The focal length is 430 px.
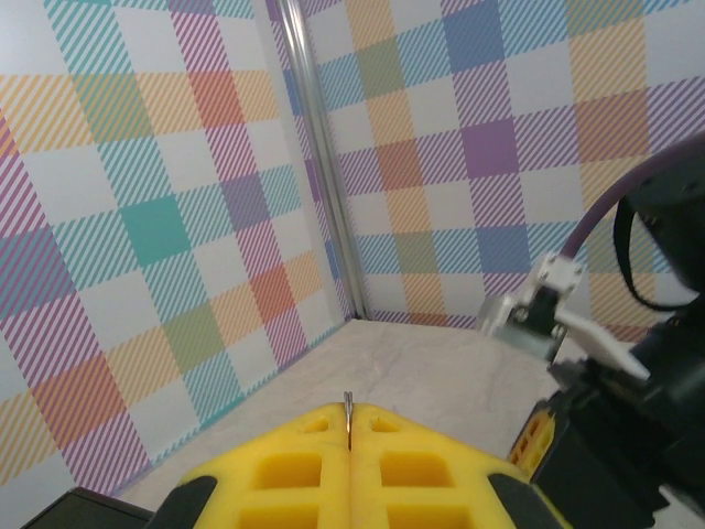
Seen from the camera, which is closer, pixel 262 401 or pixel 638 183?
pixel 638 183

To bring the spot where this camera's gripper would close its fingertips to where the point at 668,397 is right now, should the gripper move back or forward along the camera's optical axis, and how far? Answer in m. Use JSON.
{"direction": "forward", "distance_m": 0.095}

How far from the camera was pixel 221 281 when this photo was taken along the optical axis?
727mm

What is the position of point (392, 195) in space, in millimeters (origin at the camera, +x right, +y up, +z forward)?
(93, 140, 863)

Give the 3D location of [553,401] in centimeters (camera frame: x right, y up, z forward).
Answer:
(11.8, -7.7, 24.4)

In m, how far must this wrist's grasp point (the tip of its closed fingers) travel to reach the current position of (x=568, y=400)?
0.18

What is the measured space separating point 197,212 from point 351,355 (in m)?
0.36

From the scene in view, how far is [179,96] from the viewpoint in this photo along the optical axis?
2.192ft

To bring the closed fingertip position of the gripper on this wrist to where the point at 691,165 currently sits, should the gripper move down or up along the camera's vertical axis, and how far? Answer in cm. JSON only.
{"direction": "up", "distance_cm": 8.2}

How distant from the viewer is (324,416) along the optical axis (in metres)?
0.08

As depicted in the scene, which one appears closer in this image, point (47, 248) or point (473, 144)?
point (47, 248)

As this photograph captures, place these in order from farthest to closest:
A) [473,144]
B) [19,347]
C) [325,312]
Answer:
[325,312], [473,144], [19,347]

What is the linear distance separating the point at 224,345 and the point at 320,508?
0.70m

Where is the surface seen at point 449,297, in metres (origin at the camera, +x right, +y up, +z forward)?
(0.207, -0.062, 0.862)

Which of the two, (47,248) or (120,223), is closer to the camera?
(47,248)

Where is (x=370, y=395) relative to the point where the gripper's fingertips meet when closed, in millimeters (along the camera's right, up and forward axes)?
(35, -155, 544)

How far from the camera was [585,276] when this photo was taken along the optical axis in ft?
2.28

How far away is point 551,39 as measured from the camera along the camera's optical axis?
2.024ft

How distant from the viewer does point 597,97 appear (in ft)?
2.00

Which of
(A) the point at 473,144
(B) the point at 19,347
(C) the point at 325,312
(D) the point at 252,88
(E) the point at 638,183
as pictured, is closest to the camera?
(E) the point at 638,183

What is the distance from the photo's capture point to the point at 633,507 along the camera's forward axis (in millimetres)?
205

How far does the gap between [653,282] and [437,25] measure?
1.718ft

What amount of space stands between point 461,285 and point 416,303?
0.372 feet

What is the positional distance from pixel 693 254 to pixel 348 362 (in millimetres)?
599

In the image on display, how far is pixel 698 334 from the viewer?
0.21m

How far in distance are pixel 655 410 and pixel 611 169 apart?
21.55 inches

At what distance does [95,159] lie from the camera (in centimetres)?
57.3
